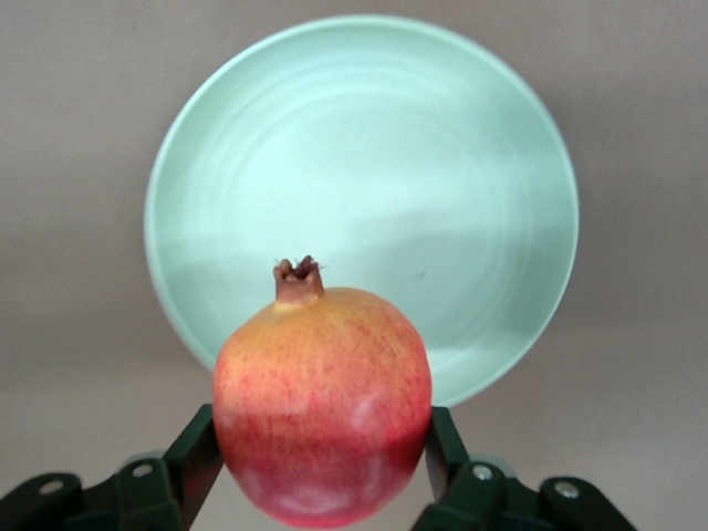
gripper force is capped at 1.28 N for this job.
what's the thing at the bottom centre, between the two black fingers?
it's a pomegranate.

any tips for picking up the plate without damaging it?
grip it gently by the rim

need distance the green plate at (365,166) to the pomegranate at (322,404)
152 millimeters

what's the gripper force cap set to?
the gripper force is capped at 1.28 N.

whether the pomegranate at (322,404) is farther from the viewer than the green plate at (365,166)
(yes/no)
no

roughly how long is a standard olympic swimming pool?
50 metres

Calculate the distance from the spot at (675,235) to the spot at (79,21).
349 millimeters

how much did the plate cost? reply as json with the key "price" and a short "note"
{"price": null, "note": "can't tell the price from a photo"}

